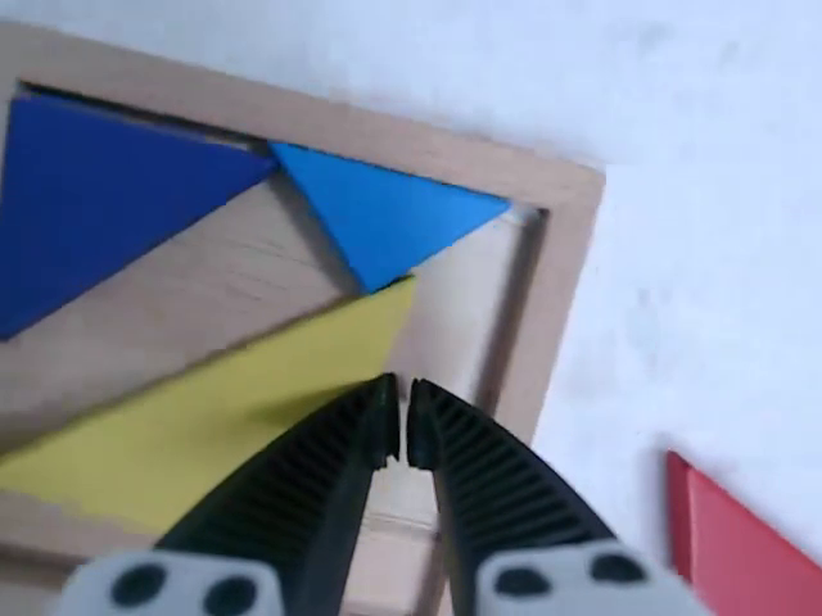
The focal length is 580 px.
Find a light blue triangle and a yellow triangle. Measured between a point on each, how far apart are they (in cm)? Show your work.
Light blue triangle: at (379, 212), depth ≈ 11.8 cm
Yellow triangle: at (194, 438), depth ≈ 12.5 cm
Gap across the image ≈ 6.2 cm
Depth gap = 12.5 - 11.8 = 0.7 cm
Total distance = √(gap across the image² + depth gap²) = √(6.2² + 0.7²) = 6.2 cm
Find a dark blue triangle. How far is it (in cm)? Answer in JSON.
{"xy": [104, 207], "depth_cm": 11.2}
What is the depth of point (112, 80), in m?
0.11
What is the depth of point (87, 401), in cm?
12.4
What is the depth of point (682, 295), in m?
0.13
